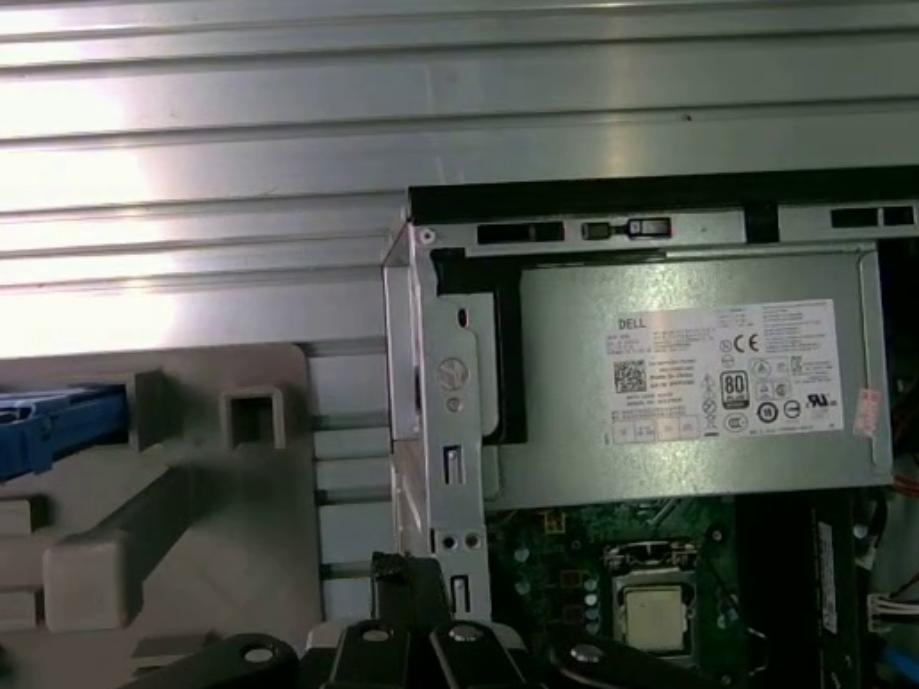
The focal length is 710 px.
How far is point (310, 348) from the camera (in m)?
0.382
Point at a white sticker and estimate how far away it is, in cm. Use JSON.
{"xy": [747, 369], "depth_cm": 22.5}
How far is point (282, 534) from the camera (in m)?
0.371
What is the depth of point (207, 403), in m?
0.374
